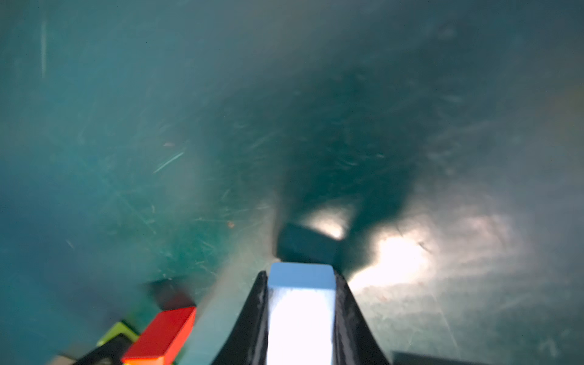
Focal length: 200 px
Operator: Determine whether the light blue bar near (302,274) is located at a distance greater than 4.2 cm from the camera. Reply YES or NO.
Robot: YES
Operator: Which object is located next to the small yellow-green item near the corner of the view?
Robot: A red block-like object is next to the yellow-green item.
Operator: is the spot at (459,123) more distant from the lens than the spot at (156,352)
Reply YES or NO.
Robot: NO
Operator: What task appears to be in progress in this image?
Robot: A gripper appears to be picking up or placing a block.
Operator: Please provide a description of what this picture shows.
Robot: A dark gripper holds a pale blue and white block over a scratched, shiny, dark green surface, with a red object and other partly visible items at the lower left.
